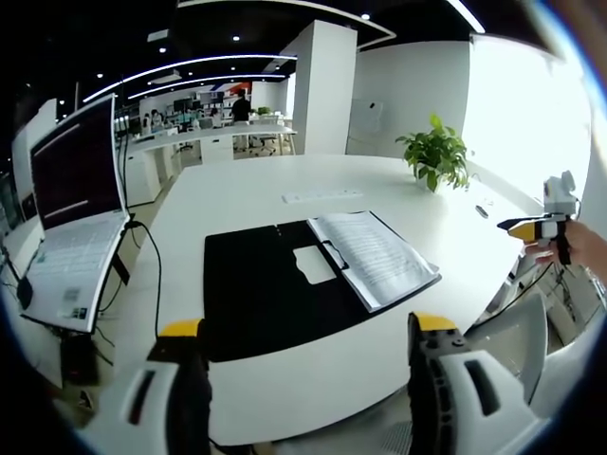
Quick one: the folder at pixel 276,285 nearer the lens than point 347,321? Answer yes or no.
No.
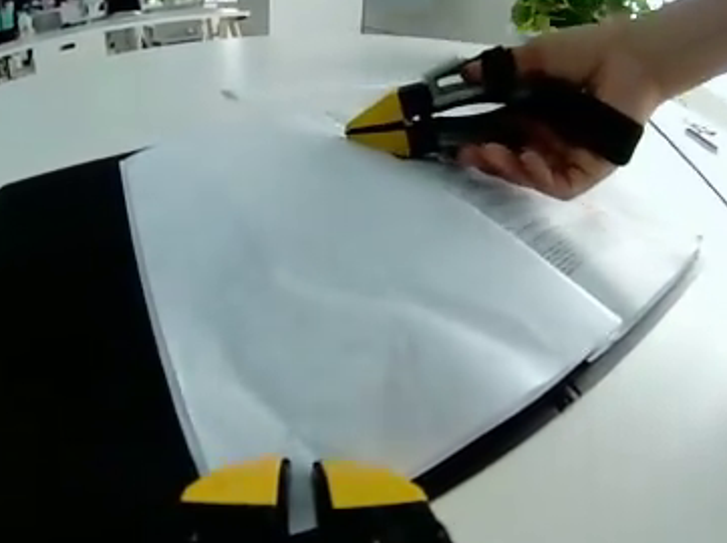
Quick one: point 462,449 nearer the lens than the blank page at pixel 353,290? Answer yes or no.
Yes.
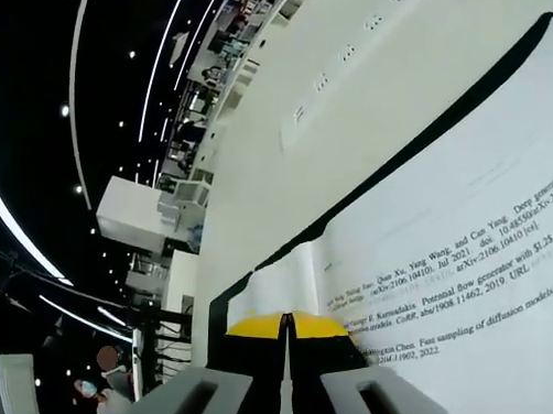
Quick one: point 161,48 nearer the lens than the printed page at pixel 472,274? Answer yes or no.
No.
